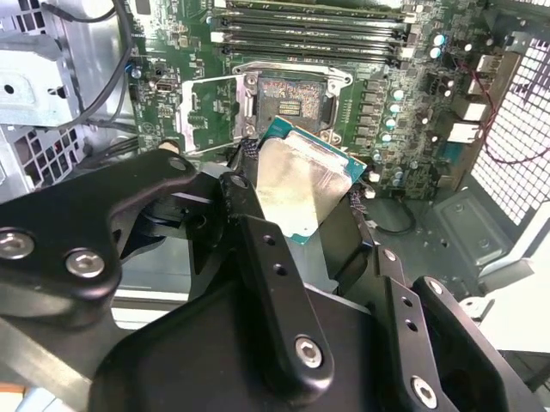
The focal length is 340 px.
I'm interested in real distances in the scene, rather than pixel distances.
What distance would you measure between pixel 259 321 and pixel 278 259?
18 mm

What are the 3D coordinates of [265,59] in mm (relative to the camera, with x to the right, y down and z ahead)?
(-6, -121, 283)

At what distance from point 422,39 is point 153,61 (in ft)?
0.728

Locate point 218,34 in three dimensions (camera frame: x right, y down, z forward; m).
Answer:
(-0.041, -0.129, 0.257)

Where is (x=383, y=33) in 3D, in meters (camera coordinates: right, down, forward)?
(0.087, -0.135, 0.268)

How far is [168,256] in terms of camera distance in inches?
10.68

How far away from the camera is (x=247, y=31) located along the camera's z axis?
26.9 centimetres

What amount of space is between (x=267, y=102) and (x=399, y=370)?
26.4 cm

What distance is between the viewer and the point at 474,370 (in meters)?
0.087

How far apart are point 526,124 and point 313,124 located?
6.33 inches

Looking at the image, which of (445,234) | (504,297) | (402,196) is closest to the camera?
(504,297)

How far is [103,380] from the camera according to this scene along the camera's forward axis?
0.052 metres

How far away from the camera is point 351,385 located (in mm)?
67

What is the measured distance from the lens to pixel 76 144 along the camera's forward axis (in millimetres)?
332

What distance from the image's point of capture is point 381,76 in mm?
290

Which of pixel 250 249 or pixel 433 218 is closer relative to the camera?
pixel 250 249

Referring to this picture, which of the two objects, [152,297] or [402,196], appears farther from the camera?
[402,196]

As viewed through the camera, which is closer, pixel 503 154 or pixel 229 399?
pixel 229 399

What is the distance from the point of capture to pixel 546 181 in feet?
0.717

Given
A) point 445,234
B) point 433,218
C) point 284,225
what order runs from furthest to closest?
1. point 433,218
2. point 445,234
3. point 284,225

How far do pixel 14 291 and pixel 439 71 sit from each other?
1.052 feet

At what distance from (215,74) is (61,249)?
26.1 centimetres

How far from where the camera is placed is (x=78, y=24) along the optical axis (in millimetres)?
282
